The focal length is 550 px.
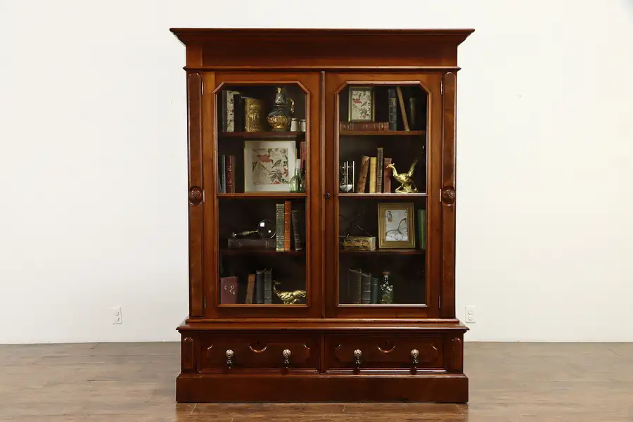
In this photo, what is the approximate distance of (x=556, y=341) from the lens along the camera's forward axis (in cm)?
368

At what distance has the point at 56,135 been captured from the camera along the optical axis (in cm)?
358

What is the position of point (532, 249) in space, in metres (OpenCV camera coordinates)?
(1.43, 0.25, 3.65)

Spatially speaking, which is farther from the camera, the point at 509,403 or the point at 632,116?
the point at 632,116

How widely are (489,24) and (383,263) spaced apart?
1.88m

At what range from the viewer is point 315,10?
355cm

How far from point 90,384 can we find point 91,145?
5.03ft

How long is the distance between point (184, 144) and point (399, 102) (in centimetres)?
158

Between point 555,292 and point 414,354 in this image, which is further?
point 555,292

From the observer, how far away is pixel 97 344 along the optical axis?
360 cm

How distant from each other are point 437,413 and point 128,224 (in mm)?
2269

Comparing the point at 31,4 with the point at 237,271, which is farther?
the point at 31,4

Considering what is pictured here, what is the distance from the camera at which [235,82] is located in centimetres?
261

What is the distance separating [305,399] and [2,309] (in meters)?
2.27

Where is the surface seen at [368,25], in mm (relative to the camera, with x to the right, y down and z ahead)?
(333, -1194, 3557)

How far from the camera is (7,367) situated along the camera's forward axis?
124 inches

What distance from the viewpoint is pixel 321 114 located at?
2611mm

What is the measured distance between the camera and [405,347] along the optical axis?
2.65m

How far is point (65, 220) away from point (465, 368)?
105 inches

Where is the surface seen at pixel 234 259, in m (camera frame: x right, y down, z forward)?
(-0.40, 0.24, 2.68)

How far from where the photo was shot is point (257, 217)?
8.84 ft
